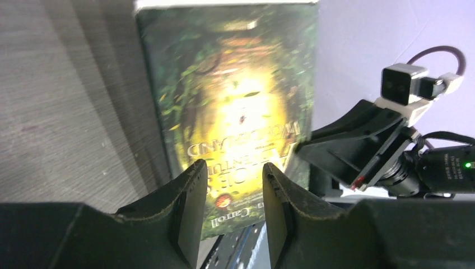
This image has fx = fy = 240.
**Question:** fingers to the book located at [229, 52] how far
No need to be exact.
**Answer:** approximately 9 cm

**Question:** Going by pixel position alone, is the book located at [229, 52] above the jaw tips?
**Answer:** yes

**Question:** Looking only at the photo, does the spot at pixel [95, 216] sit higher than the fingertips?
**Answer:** no

